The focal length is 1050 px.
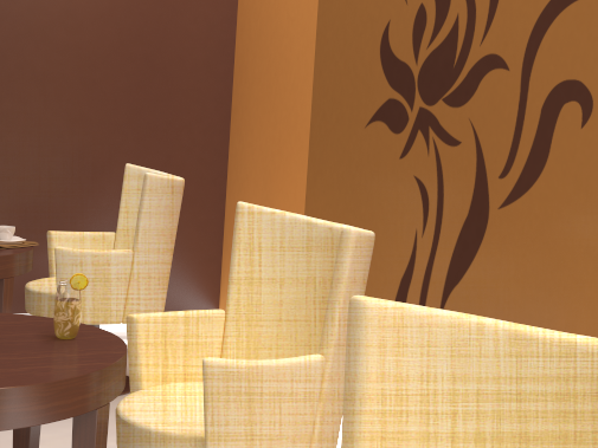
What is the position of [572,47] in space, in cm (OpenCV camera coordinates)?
(73, -47, 276)

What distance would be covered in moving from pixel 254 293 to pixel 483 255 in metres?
0.73

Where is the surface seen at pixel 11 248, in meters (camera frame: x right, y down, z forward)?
(-1.18, 0.10, 4.43)

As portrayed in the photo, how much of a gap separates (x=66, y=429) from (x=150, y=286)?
0.75 metres

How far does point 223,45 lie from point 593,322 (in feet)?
13.1

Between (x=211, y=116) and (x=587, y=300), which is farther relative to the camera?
(x=211, y=116)

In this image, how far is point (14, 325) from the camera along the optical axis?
2929 millimetres

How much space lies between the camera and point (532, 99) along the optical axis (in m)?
2.95

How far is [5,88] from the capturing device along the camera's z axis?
19.3 ft

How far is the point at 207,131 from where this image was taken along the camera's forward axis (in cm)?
627

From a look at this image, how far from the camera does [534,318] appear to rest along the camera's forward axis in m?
2.92

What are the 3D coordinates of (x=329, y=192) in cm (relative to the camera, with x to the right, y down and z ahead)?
(14, -14, 458)

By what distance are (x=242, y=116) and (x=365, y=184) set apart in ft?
6.62

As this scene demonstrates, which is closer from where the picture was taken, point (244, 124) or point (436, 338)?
point (436, 338)

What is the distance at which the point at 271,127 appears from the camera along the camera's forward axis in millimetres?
5471

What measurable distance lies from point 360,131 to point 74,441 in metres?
2.08

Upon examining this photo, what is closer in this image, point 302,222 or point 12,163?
point 302,222

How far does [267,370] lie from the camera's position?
268 centimetres

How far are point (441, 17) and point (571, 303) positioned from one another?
1.24 m

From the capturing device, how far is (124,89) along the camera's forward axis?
609 centimetres

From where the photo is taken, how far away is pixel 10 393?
2.31 metres

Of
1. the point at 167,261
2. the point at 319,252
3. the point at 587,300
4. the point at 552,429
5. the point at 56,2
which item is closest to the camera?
the point at 552,429

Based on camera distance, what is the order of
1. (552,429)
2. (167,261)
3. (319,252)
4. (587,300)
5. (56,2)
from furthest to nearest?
(56,2)
(167,261)
(319,252)
(587,300)
(552,429)
